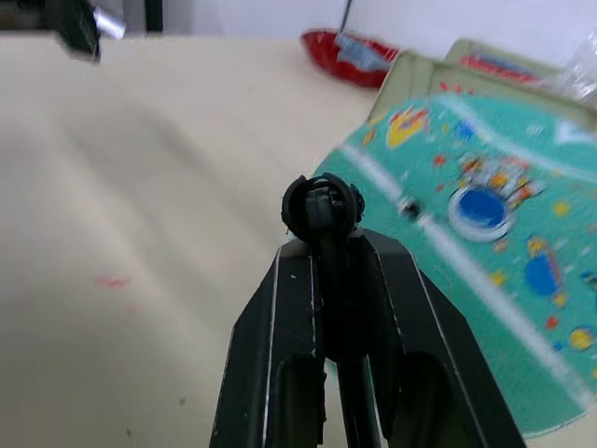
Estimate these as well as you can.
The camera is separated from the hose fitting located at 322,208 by 3.3 inches.
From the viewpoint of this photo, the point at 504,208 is 4.6 inches away.
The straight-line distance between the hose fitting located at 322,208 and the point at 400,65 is 15.7 inches.
